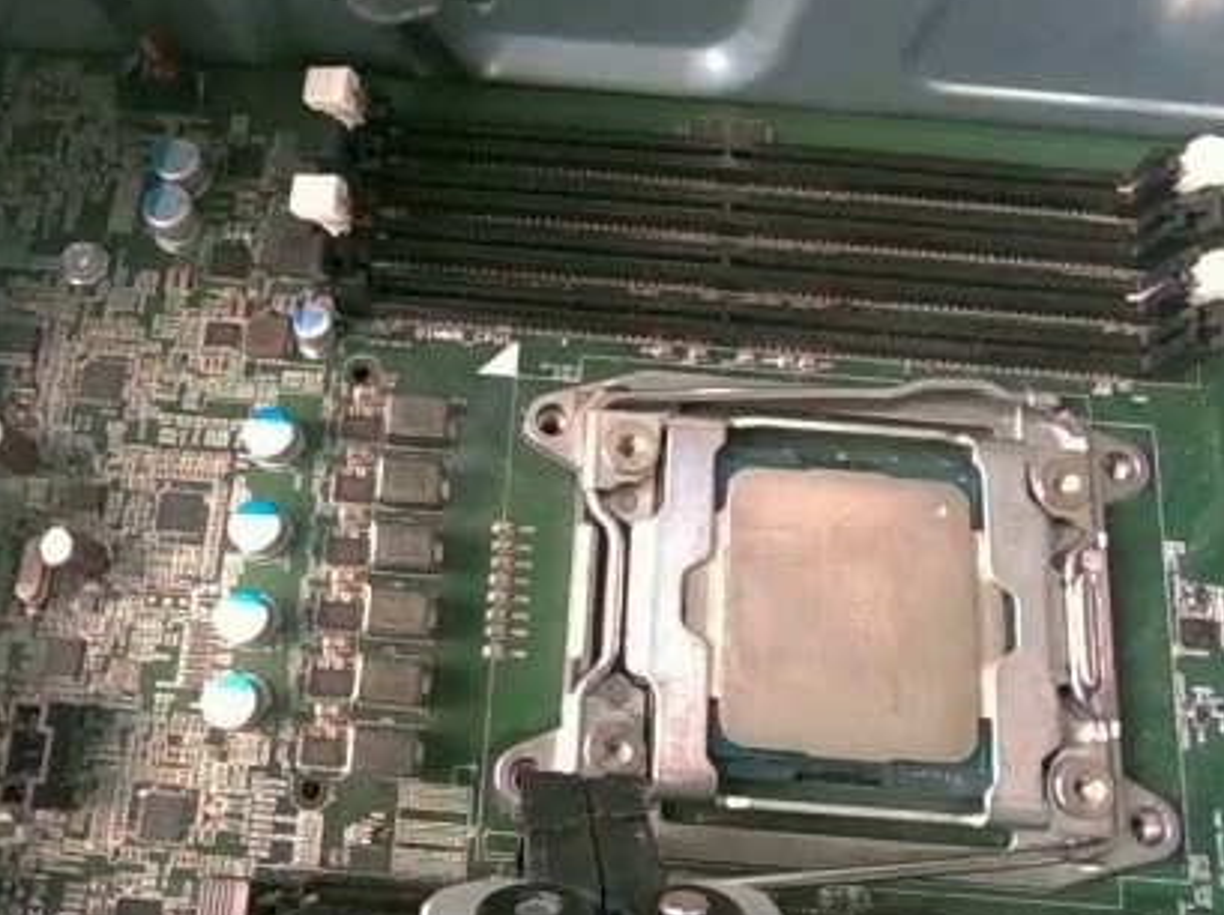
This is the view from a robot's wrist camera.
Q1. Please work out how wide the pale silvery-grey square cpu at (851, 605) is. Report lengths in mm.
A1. 41mm

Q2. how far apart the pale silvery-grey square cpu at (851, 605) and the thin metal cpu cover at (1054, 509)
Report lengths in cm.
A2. 3.8cm

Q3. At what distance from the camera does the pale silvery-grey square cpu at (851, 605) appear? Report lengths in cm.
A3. 18.0cm

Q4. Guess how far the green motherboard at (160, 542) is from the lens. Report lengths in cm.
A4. 18.9cm

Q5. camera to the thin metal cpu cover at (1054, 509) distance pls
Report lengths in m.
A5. 0.187m

